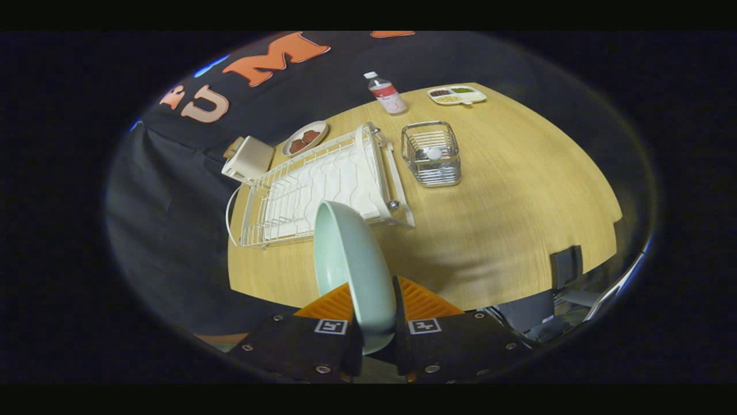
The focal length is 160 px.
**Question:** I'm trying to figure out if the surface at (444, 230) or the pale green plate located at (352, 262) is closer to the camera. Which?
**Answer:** the pale green plate located at (352, 262)

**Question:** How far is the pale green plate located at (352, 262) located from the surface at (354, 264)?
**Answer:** approx. 0.2 cm

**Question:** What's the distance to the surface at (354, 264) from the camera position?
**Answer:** approx. 9.3 cm

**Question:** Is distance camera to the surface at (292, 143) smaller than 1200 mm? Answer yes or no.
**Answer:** yes

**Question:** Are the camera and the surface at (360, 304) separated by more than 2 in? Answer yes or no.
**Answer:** yes

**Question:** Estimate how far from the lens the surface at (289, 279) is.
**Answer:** approx. 34.6 cm

